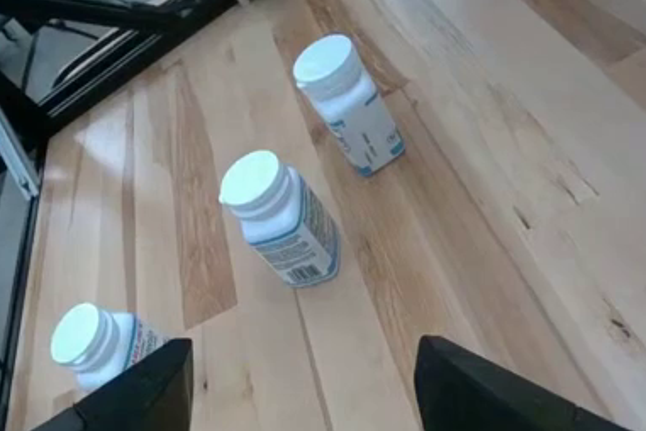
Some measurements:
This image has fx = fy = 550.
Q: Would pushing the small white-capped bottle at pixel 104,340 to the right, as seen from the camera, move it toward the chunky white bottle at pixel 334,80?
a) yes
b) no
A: a)
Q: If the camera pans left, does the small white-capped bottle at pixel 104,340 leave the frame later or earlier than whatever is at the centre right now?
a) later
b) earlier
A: a)
